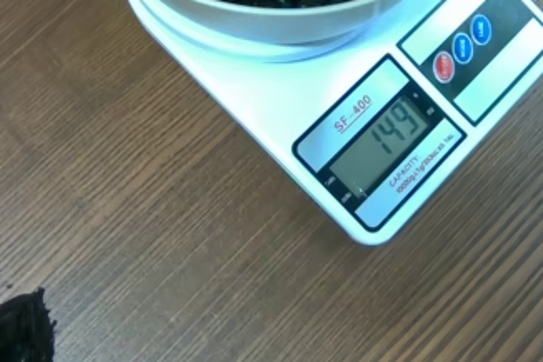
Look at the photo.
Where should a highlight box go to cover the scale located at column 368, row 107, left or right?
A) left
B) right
B
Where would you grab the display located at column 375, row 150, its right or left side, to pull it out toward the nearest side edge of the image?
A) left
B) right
B
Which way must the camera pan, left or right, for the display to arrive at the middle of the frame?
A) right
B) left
A
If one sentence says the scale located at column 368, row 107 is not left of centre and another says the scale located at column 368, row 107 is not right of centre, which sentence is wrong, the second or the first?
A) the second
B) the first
A
